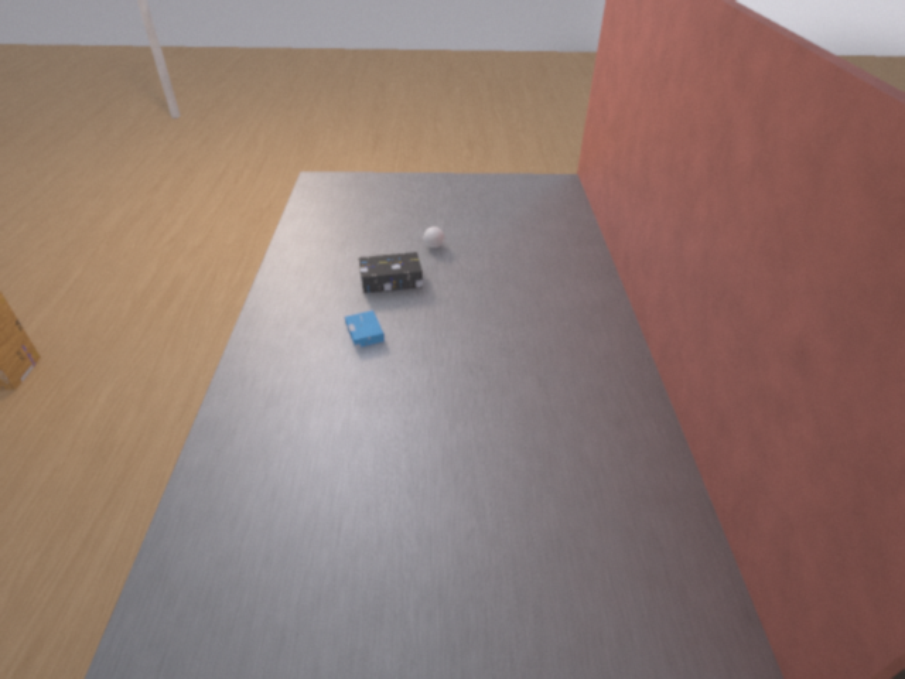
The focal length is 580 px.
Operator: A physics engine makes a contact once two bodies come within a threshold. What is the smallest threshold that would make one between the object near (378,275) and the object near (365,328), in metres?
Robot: 0.090m
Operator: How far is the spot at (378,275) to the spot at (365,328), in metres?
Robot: 0.157m
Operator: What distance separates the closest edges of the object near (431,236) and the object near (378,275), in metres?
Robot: 0.076m
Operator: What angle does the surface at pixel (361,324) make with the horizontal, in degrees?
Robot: 0°
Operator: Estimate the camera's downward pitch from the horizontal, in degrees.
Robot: 41°
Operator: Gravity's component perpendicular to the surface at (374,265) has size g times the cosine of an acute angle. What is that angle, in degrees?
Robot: 0°
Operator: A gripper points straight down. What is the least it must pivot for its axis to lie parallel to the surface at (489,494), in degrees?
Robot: 90°
